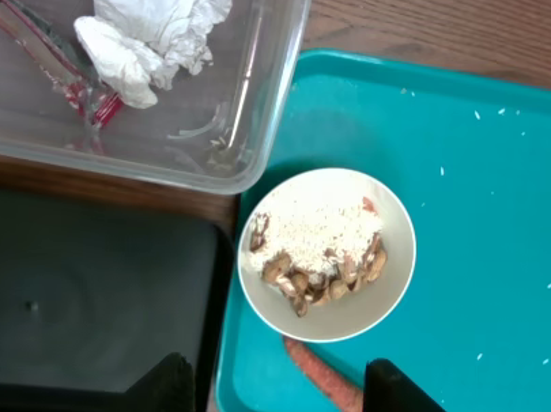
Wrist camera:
<question>Which of the bowl near x=335, y=321 and the teal tray near x=531, y=173 is the more distant one from the gripper's fingertips?</question>
<answer>The teal tray.</answer>
<question>On screen, is the teal tray near x=531, y=173 positioned down or up compared with the black tray near x=23, y=295?</question>
<answer>Up.</answer>
<question>Looking through the camera, how would the white tissue near x=159, y=10 have to move, left/right, up/down and forward/back, to end up at the teal tray near x=531, y=173? In m, please.</question>
<answer>0.268m to the right, 0.082m down, 0.099m forward.</answer>
<question>Looking at the picture, would you say the white tissue is left or right of the black tray near x=23, y=295?</question>
<answer>Right.</answer>
